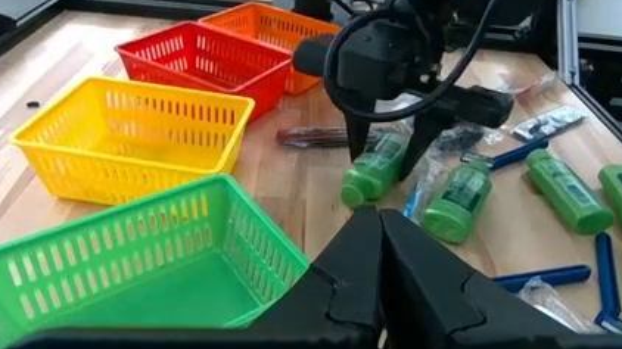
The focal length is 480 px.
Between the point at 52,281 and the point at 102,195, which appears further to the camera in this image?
the point at 102,195

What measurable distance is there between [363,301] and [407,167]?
363 mm

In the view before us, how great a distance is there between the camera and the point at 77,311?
11.77 inches

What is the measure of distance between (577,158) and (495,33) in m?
0.34

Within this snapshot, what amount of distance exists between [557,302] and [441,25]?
0.22m

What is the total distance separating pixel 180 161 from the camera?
43.9 cm

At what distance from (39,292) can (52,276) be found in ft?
0.04

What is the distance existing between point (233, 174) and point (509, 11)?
0.26 meters

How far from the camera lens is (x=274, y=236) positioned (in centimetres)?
29.1

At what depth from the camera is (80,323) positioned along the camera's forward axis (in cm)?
29.4

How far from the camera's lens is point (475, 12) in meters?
0.29

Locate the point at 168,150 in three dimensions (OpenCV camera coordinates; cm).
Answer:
(-13.1, -2.2, 44.9)

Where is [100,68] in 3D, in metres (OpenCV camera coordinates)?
(-0.252, -0.128, 0.579)

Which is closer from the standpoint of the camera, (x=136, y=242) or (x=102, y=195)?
(x=136, y=242)

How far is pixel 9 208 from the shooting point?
1.231ft

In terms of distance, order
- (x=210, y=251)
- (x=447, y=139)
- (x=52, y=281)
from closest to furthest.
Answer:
(x=52, y=281) → (x=210, y=251) → (x=447, y=139)

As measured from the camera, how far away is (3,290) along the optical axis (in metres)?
0.27

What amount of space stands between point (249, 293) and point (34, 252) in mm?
128

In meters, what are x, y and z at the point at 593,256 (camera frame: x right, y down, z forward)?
(0.229, 0.067, 0.377)

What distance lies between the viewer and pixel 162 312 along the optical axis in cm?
30.5

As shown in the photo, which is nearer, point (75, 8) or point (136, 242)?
point (136, 242)

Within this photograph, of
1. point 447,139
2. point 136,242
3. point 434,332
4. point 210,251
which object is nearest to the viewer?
point 434,332

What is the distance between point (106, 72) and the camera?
56.9 centimetres
